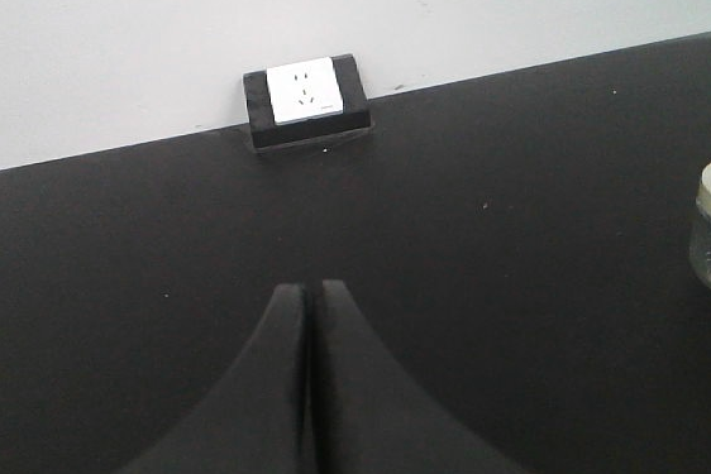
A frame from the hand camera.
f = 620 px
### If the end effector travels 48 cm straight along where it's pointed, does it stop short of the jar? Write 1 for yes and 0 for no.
0

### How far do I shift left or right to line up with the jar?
Close to 26.4 cm right.

